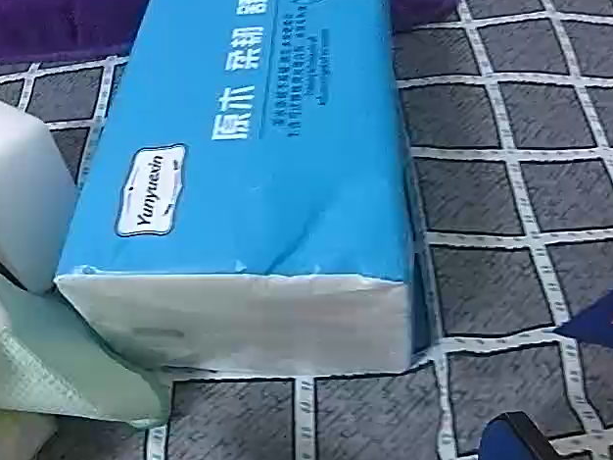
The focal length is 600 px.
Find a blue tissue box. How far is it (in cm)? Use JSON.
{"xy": [240, 231], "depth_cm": 14.1}
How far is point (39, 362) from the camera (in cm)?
14.4
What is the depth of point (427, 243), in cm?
19.1
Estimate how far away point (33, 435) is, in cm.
16.7
